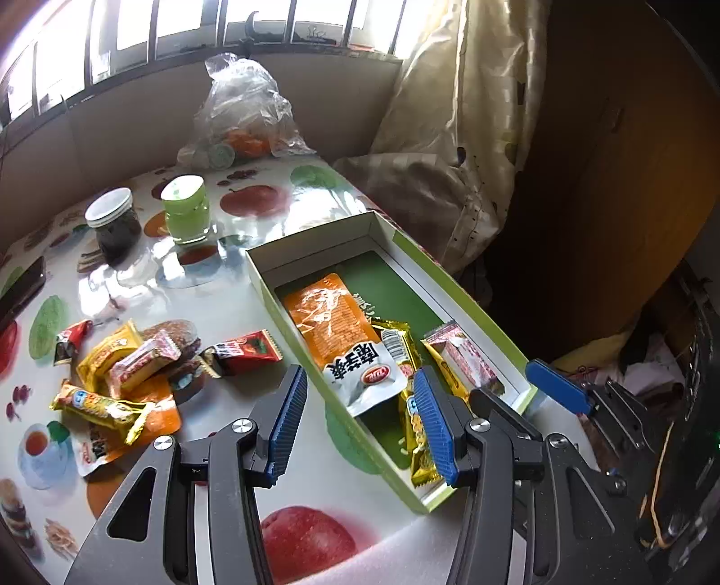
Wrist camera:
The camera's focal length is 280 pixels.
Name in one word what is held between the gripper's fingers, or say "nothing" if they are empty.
Nothing
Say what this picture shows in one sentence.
A robotic gripper is positioned over a table with packaged snacks, some lying loose and some inside an open box.
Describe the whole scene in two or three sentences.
A table with a fruit-patterned cover holds a scatter of colorful snack packets on the left and an open green-and-white box with more packets inside. Two jars and a clear plastic bag stand toward the back, near a barred window and a pale curtain. Black gripper fingers with blue pads reach in from the bottom of the view.
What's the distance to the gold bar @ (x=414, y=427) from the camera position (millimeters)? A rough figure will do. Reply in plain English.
173 mm or so.
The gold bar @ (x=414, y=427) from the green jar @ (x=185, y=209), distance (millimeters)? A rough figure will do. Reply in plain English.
Straight line: 295 mm.
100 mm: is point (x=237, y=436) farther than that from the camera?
no
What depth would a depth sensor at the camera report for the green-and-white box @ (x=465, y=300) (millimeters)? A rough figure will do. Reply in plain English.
Close to 239 mm.
